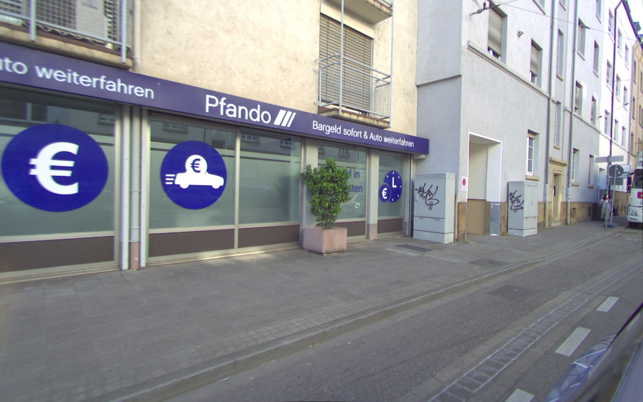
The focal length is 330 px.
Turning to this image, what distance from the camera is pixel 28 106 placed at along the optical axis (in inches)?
223

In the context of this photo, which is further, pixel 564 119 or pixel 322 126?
pixel 564 119

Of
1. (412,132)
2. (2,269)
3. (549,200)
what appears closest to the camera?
(2,269)

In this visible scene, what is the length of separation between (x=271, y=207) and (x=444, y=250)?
4.20 metres

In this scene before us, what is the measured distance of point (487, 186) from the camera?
11.5 meters

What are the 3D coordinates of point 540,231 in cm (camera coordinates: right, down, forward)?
(801, 120, 1195)

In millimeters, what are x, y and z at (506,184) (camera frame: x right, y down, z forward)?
(6460, -430, 11370)

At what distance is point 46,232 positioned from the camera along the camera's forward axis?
4.65 meters

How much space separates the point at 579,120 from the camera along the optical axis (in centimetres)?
1726

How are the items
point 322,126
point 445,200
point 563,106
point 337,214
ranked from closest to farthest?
point 322,126
point 337,214
point 445,200
point 563,106

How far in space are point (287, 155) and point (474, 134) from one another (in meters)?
6.18

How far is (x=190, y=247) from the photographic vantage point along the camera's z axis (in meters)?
5.94

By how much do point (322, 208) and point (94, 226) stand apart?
402 centimetres

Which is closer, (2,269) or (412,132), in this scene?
(2,269)

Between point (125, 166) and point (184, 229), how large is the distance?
1.38 metres

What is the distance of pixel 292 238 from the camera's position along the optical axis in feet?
24.3

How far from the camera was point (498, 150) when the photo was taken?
1120cm

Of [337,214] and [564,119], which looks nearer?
[337,214]

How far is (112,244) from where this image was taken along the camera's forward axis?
203 inches

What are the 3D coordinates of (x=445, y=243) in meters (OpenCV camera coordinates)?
(3.40, 1.18, 8.78)

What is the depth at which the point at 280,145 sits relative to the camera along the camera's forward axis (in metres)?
8.16

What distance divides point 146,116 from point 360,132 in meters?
4.60

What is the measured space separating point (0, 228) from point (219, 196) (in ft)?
10.0
